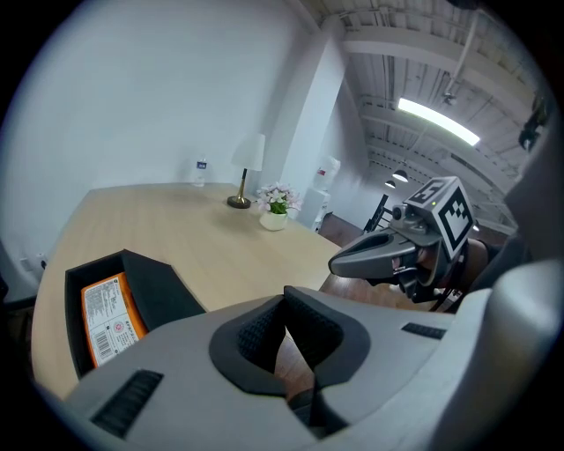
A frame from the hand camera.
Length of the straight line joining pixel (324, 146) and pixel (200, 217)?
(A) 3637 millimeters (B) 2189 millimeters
B
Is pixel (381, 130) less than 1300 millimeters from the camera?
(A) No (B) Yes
A
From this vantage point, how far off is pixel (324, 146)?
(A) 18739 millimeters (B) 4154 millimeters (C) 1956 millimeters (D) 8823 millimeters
C
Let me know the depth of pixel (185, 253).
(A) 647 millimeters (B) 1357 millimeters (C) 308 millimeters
C
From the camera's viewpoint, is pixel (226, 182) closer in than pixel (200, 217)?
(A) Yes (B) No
B
